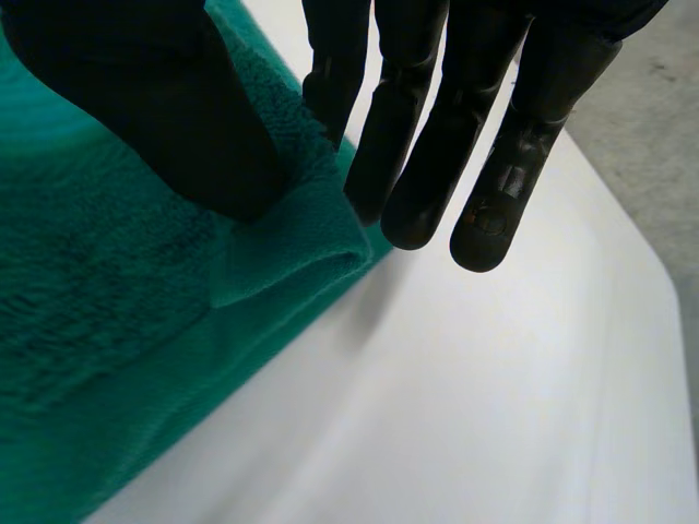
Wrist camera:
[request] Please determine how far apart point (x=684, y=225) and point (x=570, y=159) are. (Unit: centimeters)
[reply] The distance is about 18.2 cm.
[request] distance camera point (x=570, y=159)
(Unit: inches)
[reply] The camera is 18.6 in from point (x=570, y=159).
